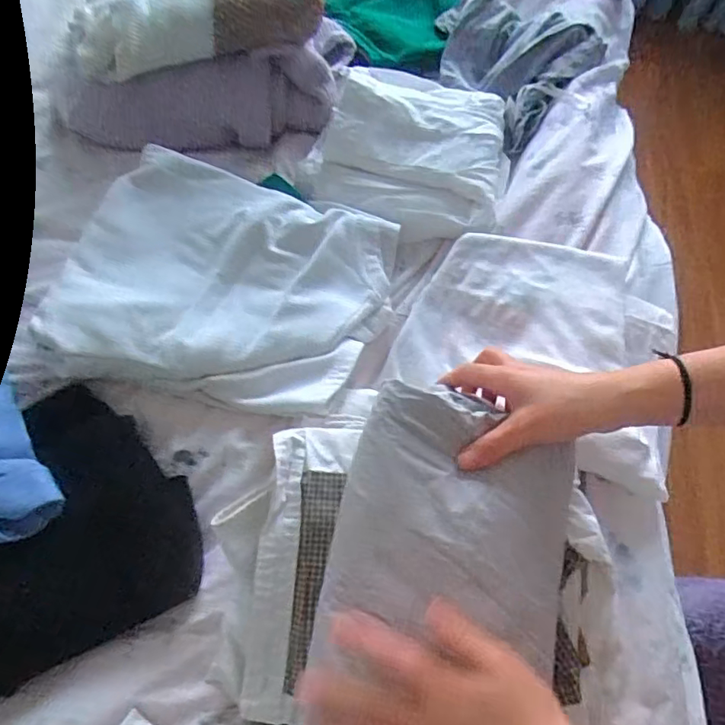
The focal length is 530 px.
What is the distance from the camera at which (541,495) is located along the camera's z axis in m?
0.381

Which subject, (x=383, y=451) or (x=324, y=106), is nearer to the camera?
(x=383, y=451)

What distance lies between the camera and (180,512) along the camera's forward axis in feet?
1.559

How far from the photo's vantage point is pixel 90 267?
521 millimetres

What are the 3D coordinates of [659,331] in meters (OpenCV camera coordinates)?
(0.283, -0.029, 0.508)

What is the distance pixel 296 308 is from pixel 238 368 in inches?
3.13

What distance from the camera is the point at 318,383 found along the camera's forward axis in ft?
1.572

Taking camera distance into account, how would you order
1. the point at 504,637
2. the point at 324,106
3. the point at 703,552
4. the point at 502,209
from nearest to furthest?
the point at 504,637 → the point at 502,209 → the point at 324,106 → the point at 703,552

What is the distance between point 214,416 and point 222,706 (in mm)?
238

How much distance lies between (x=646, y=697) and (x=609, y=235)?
42.5cm

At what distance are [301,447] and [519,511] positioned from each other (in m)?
0.172

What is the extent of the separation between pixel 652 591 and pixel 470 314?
0.930 ft

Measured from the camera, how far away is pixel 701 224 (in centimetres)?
161.3

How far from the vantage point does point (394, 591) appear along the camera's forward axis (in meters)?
0.367

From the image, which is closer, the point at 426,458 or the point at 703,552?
the point at 426,458

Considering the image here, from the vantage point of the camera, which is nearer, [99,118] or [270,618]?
[270,618]

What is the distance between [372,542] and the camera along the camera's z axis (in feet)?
1.240

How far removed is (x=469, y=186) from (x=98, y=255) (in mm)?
395

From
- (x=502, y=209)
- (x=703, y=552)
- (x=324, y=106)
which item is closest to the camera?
(x=502, y=209)

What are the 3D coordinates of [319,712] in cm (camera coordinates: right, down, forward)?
(-2.8, 23.1, 35.2)

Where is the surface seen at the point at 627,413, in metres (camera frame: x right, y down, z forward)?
(0.179, 0.035, 0.360)

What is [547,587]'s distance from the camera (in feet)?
1.193

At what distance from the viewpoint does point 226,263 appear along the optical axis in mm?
547
